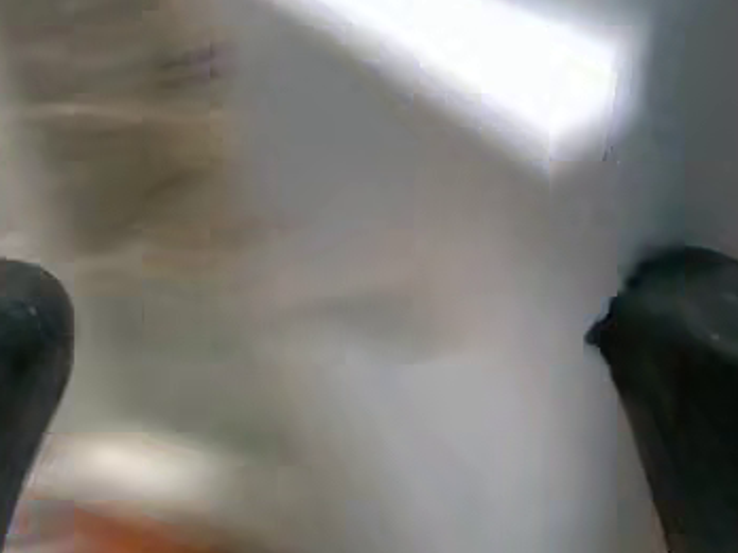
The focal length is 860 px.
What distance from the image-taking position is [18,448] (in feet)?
0.27

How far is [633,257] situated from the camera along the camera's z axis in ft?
0.31

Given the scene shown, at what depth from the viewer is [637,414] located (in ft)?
0.30

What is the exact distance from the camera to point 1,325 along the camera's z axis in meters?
0.08

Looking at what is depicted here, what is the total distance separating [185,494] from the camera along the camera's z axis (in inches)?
34.90

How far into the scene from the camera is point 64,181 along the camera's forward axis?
83.5cm

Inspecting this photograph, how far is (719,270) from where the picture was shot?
0.298 feet

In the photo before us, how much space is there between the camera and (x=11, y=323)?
80 millimetres
